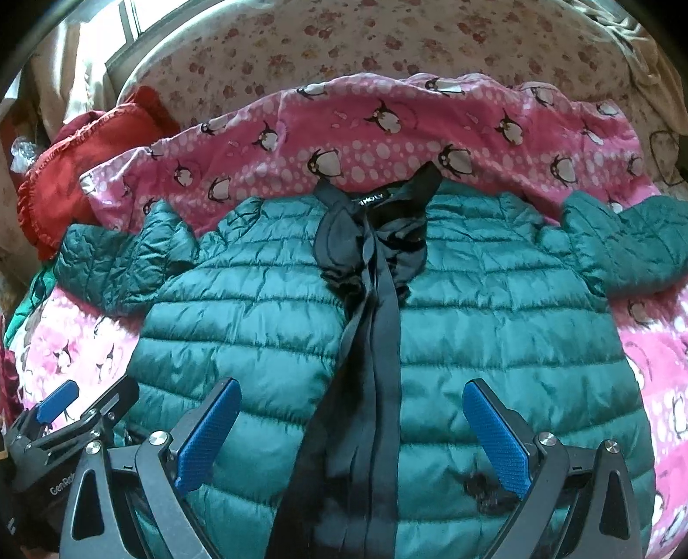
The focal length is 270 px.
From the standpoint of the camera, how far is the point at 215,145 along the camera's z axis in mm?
388

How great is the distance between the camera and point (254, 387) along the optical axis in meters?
0.154

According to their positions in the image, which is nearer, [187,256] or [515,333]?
[515,333]

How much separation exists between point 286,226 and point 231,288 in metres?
0.113

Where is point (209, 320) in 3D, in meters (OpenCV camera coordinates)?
(-0.115, 0.033, 0.209)

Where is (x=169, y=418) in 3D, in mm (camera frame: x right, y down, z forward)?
(-133, 100, 151)

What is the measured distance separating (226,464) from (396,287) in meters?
0.169

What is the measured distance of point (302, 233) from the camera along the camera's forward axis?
0.997 ft

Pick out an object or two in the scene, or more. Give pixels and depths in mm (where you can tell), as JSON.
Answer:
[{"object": "dark green quilted puffer jacket", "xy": [266, 327], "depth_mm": 193}, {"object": "black zip band", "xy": [375, 344]}, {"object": "pink penguin blanket", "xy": [388, 126], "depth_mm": 342}]

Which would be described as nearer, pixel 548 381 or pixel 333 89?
pixel 548 381

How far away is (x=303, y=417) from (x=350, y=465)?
0.040m

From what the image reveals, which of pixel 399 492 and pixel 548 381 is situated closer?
pixel 399 492

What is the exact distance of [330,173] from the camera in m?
0.382

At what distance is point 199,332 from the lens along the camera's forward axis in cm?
20.1

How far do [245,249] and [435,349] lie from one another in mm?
230

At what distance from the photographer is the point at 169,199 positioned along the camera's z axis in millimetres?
437

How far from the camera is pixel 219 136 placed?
0.382 metres

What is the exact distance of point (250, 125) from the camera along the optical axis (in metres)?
0.380
